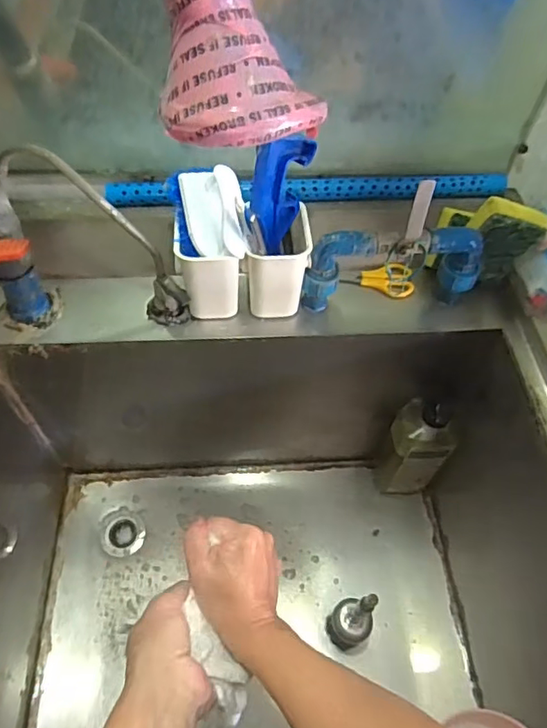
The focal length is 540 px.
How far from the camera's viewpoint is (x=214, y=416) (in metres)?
0.971

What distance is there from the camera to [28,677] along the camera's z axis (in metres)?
0.779

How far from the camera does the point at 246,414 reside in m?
0.970

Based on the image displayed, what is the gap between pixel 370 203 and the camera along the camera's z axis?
2.150ft

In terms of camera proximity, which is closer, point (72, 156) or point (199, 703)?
point (199, 703)

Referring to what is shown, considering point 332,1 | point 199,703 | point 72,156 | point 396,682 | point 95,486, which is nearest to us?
point 199,703

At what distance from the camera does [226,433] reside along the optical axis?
0.973 metres

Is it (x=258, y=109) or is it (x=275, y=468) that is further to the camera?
(x=275, y=468)

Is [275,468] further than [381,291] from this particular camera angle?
Yes

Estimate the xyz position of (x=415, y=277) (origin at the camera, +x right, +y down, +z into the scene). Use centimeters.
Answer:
(18.2, -11.2, 69.1)

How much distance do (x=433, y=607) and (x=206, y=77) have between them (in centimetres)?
86.9

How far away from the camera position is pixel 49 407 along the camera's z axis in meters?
0.986

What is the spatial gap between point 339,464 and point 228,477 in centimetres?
19.9

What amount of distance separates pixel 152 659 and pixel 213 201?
411mm

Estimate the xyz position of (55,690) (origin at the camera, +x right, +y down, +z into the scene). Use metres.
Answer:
(-0.306, 0.456, 0.780)

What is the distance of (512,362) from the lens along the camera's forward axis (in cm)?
63.9

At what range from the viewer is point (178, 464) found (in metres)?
0.968

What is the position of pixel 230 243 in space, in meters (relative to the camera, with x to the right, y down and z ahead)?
(-0.043, -0.122, 0.538)

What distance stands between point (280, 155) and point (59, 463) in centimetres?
61.9

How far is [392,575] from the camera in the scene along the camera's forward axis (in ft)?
2.906

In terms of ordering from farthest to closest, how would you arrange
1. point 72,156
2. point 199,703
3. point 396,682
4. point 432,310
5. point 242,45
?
point 396,682 > point 432,310 > point 72,156 > point 199,703 > point 242,45

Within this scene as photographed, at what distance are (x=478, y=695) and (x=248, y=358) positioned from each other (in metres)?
0.605

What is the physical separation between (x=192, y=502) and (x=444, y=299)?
0.539 metres
